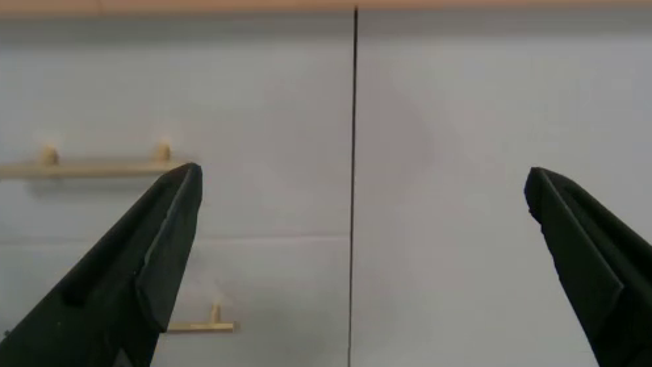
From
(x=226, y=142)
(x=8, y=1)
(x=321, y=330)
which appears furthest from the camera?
(x=321, y=330)

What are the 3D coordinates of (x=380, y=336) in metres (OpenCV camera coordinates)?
(0.075, 0.209, 0.584)

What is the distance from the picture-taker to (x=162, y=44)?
0.288m

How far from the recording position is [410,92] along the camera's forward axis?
12.68 inches

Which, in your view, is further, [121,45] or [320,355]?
[320,355]

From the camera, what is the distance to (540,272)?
49.8cm

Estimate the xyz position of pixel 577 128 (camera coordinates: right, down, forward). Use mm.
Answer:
(205, -45, 345)

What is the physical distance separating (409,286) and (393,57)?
297mm

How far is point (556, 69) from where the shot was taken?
12.07 inches

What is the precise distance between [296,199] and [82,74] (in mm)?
194

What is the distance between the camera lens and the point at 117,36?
0.929 feet

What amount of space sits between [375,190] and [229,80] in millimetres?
162

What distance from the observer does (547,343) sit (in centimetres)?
64.4

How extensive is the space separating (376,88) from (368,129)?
0.126 feet

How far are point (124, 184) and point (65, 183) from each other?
0.048 meters

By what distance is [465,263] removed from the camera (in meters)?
0.479

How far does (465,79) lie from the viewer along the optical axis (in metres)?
0.315

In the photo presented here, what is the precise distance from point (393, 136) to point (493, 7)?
0.119 meters

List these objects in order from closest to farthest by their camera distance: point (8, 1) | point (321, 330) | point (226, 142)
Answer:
point (8, 1) < point (226, 142) < point (321, 330)

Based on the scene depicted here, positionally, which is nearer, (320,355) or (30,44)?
(30,44)

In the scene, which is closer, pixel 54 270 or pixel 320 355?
pixel 54 270

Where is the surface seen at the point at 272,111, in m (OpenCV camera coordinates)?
(-0.041, -0.055, 0.331)

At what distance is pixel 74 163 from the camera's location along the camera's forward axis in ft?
1.170
